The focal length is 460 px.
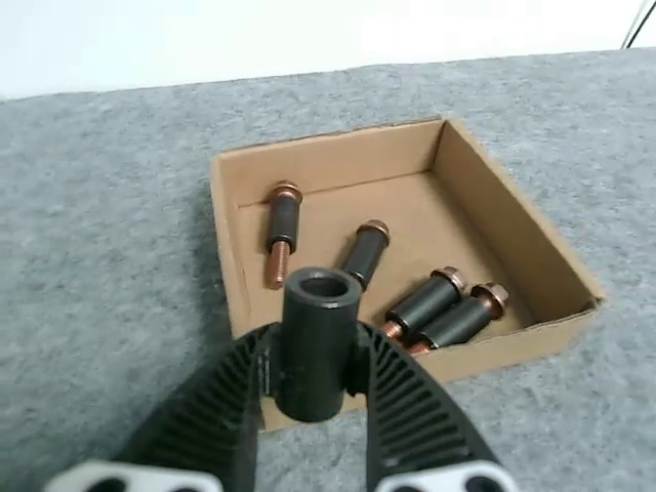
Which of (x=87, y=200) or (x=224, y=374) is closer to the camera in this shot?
(x=224, y=374)

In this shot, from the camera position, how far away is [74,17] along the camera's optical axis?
1.190 feet

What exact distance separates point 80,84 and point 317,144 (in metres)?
0.253

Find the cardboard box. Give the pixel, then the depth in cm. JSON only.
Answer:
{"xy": [337, 152], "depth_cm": 28.7}

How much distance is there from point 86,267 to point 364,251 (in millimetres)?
156

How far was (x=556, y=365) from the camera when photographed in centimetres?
21.5

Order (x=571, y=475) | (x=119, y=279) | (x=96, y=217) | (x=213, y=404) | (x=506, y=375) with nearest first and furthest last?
(x=213, y=404) → (x=571, y=475) → (x=506, y=375) → (x=119, y=279) → (x=96, y=217)

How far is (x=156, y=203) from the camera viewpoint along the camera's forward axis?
29.8cm

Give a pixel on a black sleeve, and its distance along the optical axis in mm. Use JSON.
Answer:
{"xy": [320, 308], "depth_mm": 106}

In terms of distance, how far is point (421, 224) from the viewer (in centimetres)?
28.0

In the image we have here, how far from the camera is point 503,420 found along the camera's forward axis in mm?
197

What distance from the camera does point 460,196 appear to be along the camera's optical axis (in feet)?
0.947

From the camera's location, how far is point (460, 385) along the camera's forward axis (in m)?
0.208

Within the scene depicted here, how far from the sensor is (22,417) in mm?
199

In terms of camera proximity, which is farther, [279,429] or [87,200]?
[87,200]

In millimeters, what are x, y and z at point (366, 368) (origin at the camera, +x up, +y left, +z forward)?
(-29, -6, 111)

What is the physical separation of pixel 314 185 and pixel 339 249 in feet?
0.179

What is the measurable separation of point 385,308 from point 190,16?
30.0 cm

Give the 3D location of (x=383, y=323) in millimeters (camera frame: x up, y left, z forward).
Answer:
(-38, -22, 229)
